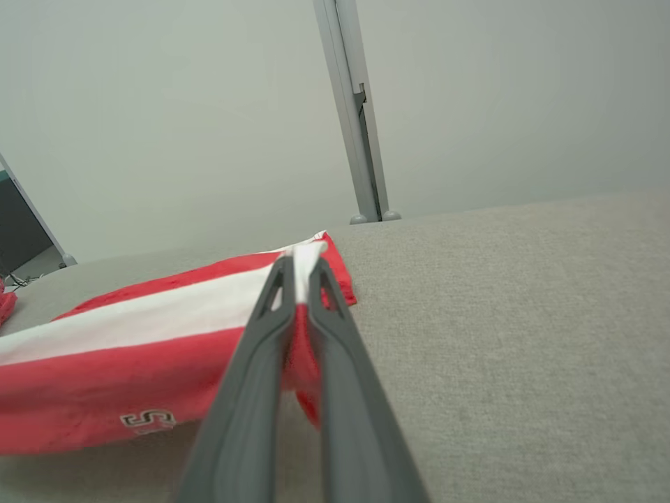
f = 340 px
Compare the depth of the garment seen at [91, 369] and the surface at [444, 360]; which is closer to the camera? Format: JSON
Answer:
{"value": "garment seen at [91, 369]"}
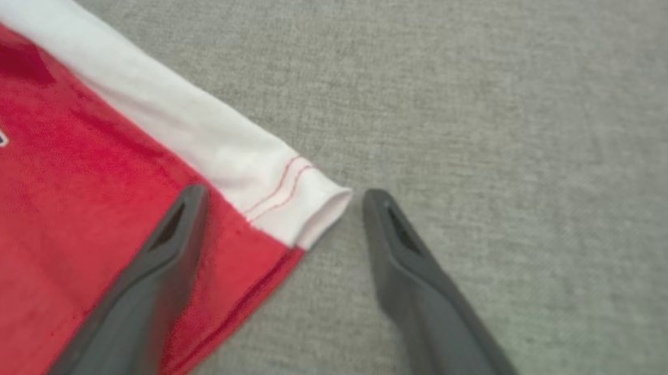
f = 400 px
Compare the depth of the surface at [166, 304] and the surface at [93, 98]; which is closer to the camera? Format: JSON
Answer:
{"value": "surface at [166, 304]"}
